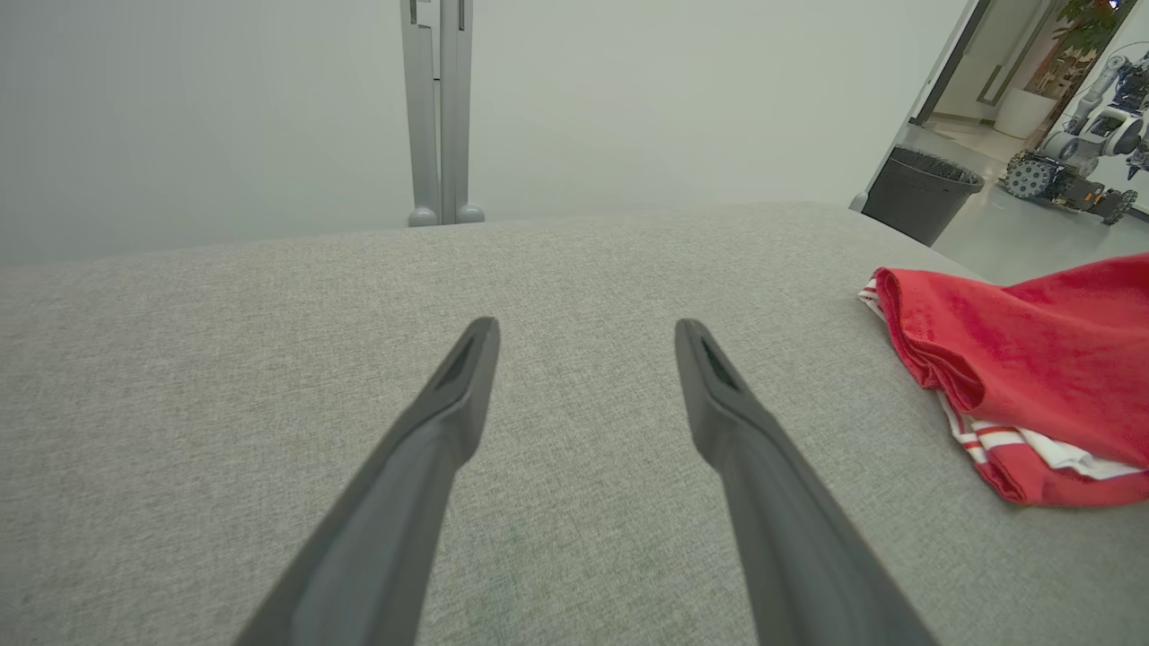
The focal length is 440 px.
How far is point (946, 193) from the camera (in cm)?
105.4
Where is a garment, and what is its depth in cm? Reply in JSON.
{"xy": [1031, 358], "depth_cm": 27.5}
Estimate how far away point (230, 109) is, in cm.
46.2
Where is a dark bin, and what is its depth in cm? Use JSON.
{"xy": [919, 194], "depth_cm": 106.8}
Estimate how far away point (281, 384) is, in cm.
19.3
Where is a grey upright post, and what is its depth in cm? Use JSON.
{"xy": [450, 117], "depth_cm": 56.6}
